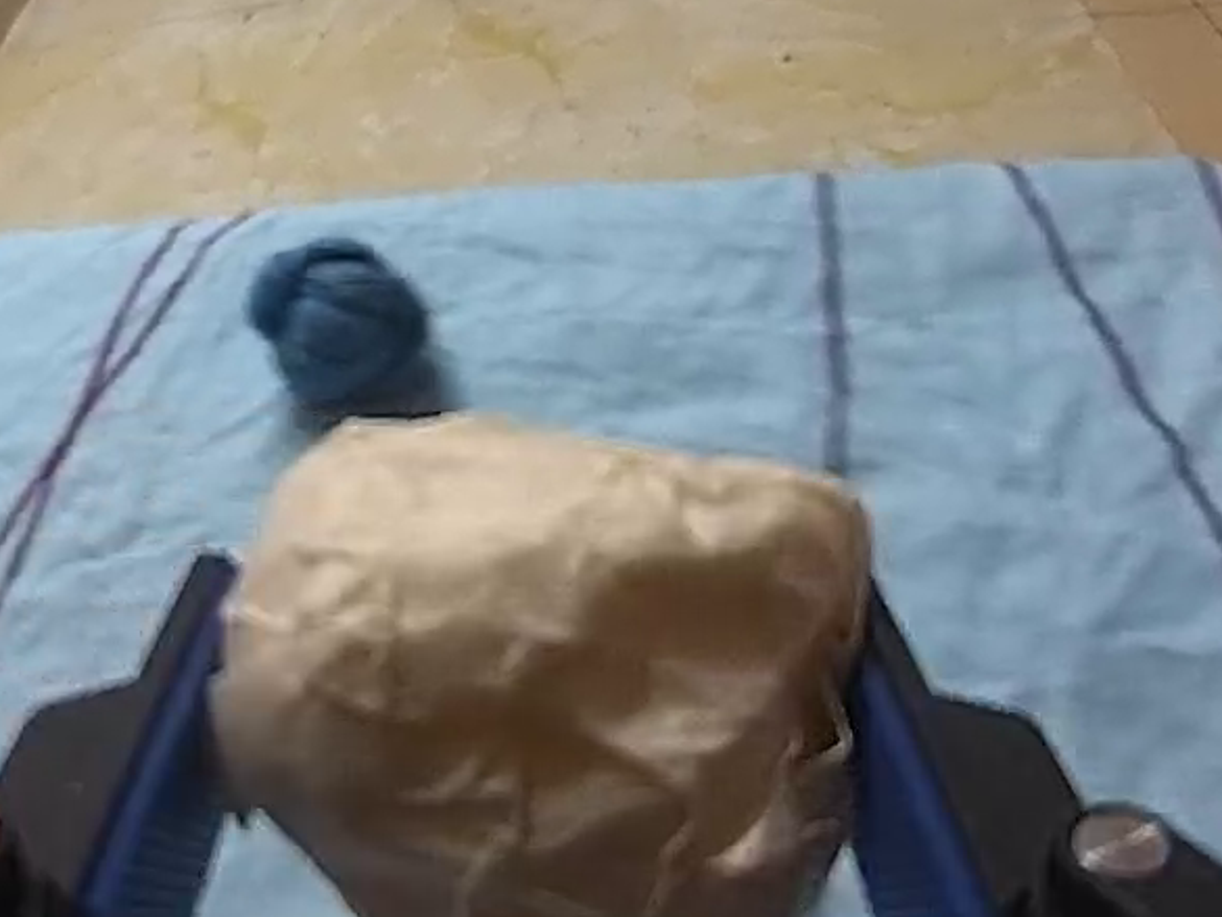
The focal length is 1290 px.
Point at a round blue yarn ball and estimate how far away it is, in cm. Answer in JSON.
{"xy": [339, 318], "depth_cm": 25.5}
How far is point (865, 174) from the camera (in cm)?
29.2
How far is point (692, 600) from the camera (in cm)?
9.3
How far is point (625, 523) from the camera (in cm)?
9.4
